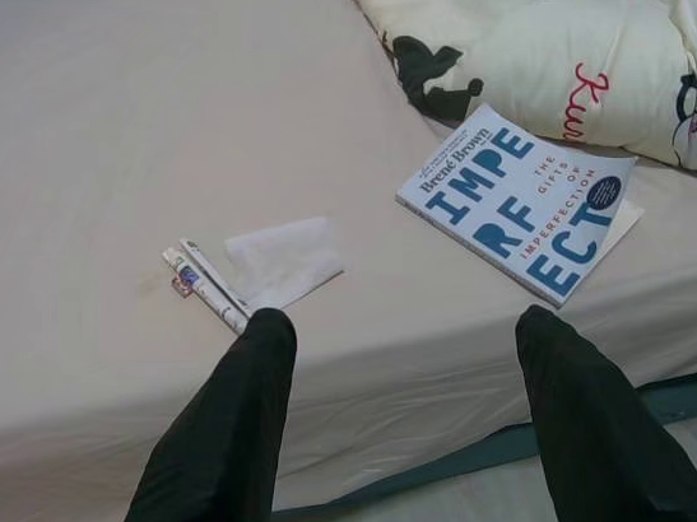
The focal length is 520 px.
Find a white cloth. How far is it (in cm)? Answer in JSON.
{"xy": [280, 262], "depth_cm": 47.3}
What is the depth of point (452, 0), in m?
0.683
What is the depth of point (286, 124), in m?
0.609
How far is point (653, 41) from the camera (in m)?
0.501
